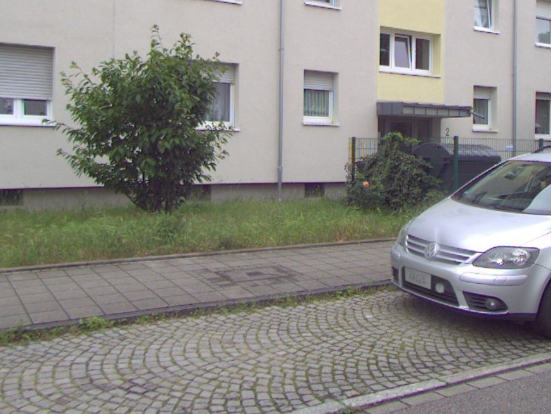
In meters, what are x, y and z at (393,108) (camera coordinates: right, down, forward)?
(3.05, -2.43, 15.79)

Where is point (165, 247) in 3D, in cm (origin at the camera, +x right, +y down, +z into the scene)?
(-138, 48, 789)

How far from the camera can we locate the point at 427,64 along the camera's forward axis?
16.9 metres

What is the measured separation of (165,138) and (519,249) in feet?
17.8

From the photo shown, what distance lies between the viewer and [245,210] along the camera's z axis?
10.3 m

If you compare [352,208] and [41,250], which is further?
[352,208]

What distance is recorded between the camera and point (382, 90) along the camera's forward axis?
15.8 m

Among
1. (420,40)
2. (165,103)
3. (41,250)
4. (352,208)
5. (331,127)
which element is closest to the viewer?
(41,250)

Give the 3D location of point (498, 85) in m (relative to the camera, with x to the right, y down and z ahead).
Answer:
(6.54, -3.43, 17.92)

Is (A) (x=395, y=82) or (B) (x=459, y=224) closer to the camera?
(B) (x=459, y=224)

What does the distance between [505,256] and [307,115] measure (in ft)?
32.6

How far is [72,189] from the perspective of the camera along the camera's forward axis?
1234cm

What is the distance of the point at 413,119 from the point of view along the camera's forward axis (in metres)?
17.3

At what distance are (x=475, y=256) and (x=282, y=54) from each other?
9718mm

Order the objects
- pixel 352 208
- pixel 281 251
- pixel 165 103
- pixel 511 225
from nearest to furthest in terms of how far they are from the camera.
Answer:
pixel 511 225 → pixel 281 251 → pixel 165 103 → pixel 352 208

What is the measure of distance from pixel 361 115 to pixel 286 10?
10.5 ft

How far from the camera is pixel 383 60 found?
1618cm

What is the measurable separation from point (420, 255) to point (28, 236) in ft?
15.1

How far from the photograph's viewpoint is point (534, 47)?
18620 millimetres

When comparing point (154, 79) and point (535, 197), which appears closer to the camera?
point (535, 197)

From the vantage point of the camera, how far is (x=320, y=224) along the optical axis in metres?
9.36

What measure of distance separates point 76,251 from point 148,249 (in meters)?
0.86

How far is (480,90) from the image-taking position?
17.9 metres
